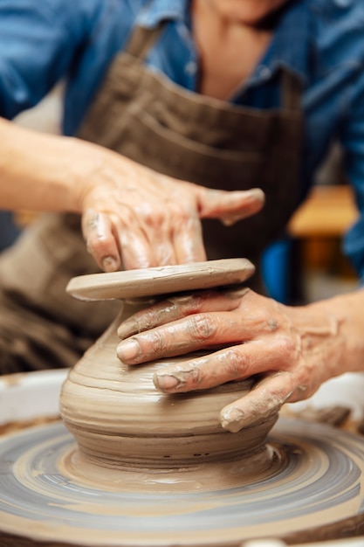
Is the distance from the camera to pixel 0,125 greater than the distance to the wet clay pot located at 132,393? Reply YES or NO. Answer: YES
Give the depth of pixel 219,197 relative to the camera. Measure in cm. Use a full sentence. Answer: The z-distance from the camera to pixel 219,197 is 100cm.
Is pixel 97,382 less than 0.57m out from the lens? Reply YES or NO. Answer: NO
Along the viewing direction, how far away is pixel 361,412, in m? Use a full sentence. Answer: The distance between the lens and pixel 361,412 is 1.22m.
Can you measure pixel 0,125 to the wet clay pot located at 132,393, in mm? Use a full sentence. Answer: The 3D distance between pixel 0,125 and the wet clay pot located at 132,393 comes to 357mm.
